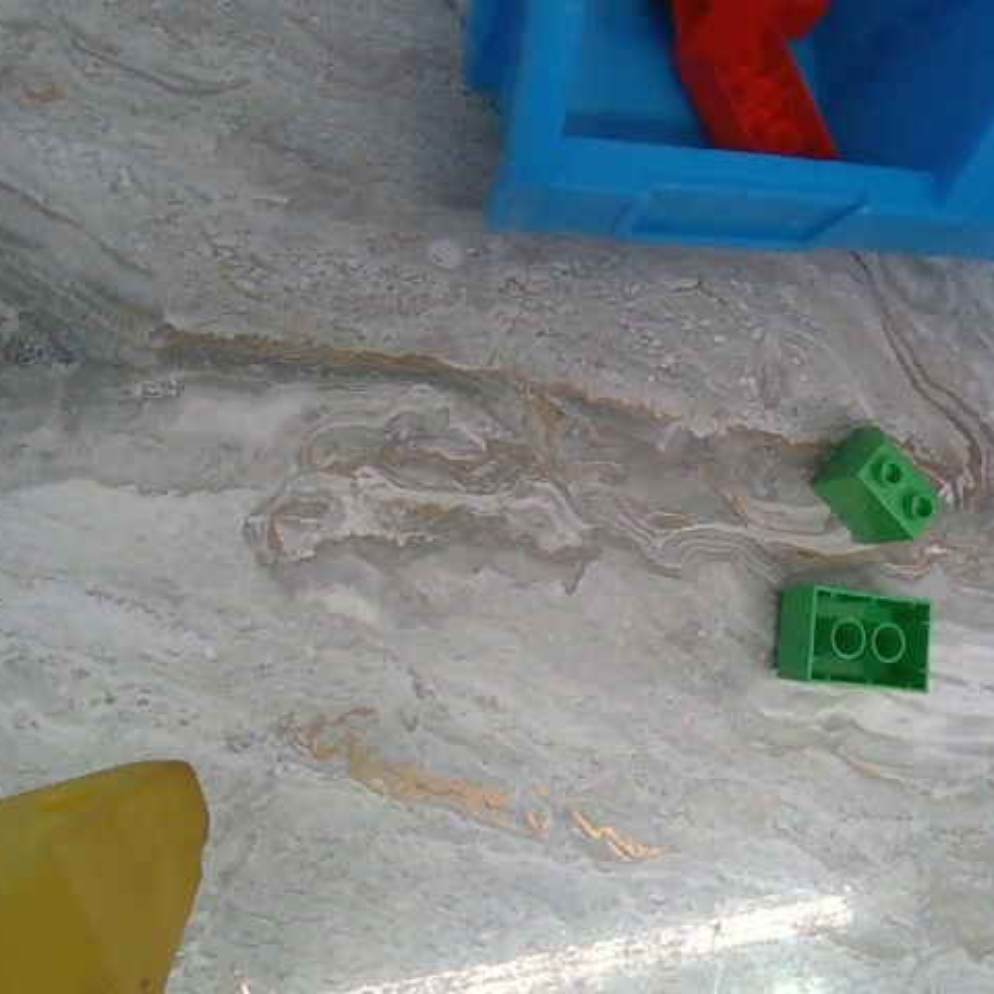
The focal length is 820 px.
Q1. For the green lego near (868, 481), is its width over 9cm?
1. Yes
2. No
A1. 2

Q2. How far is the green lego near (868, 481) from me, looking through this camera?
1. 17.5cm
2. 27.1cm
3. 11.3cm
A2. 2

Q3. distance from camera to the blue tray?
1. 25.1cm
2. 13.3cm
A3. 1

